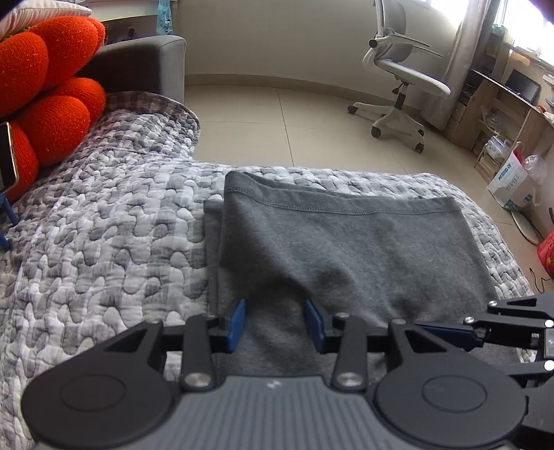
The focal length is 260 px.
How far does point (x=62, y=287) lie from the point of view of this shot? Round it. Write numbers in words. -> Six inches.
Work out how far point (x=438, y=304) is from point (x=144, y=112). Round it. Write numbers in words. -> Twenty-one inches.
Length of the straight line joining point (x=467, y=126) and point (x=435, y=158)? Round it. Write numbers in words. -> Twenty-eight inches.
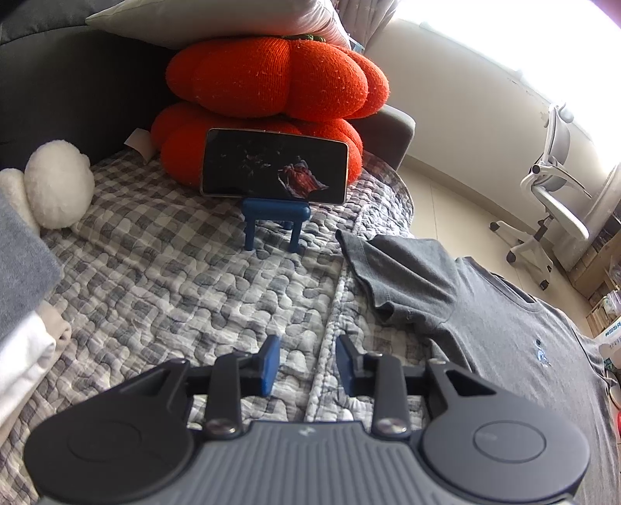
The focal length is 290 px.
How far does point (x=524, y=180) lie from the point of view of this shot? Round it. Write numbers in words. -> Forty-nine inches.
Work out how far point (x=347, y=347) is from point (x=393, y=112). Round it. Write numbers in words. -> Twenty-five inches.
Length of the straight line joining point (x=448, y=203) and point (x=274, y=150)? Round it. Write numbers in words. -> Sixty-eight inches.
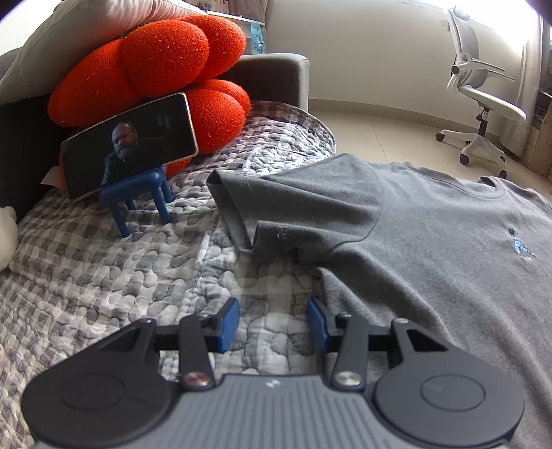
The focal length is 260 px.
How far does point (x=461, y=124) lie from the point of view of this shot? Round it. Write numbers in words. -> Sixty inches.
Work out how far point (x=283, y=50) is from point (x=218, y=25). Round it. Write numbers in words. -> Sixty-six inches.
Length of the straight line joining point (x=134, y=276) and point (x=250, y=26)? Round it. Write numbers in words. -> Sixty-two inches.
